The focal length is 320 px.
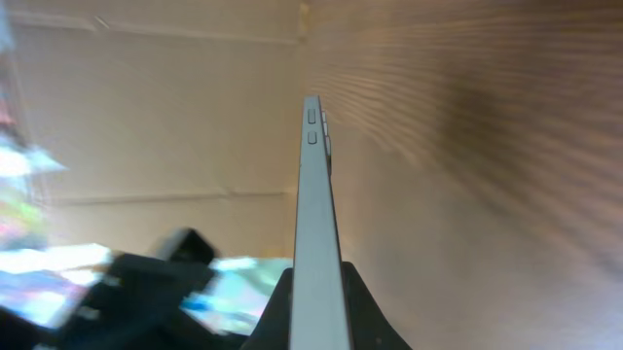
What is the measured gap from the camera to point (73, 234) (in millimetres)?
750

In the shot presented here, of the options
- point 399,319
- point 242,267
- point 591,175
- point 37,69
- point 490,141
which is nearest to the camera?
point 591,175

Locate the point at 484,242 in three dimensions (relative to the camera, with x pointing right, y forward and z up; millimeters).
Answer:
(140, 251, -56)

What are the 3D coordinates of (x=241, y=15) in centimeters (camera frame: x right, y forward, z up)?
(-14.2, 66.8, 33.6)

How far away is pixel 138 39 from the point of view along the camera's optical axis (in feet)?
2.088

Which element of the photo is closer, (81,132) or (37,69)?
(37,69)

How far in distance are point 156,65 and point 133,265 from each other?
23.54 inches

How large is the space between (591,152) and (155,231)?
2.787 feet

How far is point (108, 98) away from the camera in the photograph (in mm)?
660

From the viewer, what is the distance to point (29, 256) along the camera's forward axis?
76.0 centimetres

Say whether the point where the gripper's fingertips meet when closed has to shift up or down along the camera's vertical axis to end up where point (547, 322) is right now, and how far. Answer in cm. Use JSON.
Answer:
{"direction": "down", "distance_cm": 6.3}

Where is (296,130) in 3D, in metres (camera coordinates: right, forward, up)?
(-0.030, 0.798, 0.107)

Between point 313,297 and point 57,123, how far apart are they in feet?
2.604

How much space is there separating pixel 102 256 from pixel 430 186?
0.833 m

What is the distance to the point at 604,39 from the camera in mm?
169

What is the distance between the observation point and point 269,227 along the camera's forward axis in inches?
34.97

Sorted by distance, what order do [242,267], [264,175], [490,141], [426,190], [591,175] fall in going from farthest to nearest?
1. [242,267]
2. [264,175]
3. [426,190]
4. [490,141]
5. [591,175]

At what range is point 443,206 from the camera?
0.296 m

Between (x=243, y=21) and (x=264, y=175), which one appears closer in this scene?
(x=243, y=21)

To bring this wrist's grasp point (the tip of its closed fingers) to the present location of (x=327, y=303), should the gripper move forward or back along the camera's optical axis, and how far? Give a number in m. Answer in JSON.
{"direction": "back", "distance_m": 0.026}

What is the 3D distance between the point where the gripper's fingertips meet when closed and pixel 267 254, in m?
0.856

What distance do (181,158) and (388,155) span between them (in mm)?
542

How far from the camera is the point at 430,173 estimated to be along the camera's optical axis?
1.022 ft

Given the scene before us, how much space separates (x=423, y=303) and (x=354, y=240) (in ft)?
0.573

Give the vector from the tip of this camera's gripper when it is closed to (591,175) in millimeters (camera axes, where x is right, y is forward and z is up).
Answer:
(160, 82, 33)

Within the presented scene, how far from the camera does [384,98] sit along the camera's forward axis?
39.1 cm

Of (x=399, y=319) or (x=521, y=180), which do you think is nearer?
(x=521, y=180)
